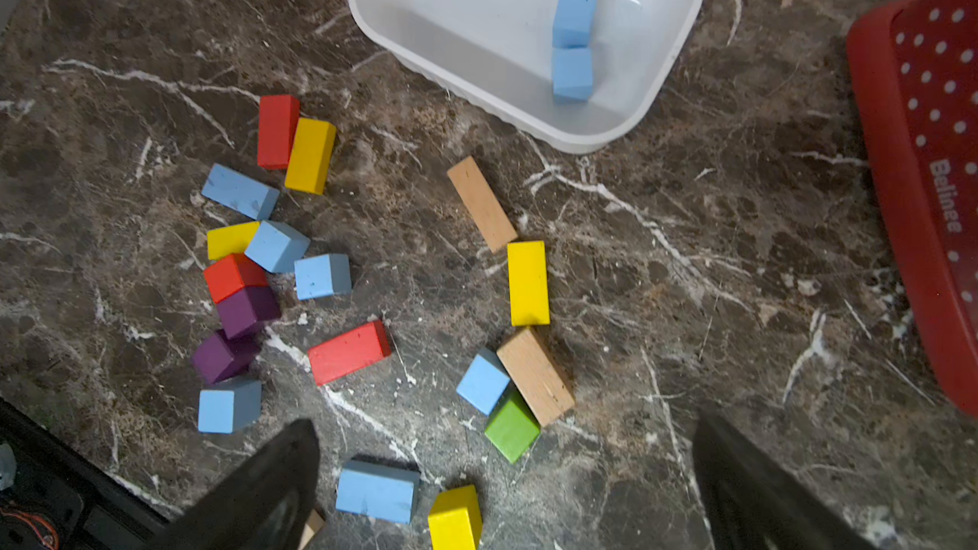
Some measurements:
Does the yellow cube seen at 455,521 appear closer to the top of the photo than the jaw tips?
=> no
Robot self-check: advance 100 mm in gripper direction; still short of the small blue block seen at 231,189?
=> yes
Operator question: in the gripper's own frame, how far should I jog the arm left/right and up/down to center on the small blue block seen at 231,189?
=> left by 242 mm and down by 40 mm
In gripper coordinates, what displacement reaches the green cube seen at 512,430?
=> right by 5 mm, down by 160 mm and forward by 119 mm
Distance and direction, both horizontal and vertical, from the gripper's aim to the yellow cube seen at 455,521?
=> left by 36 mm and down by 211 mm
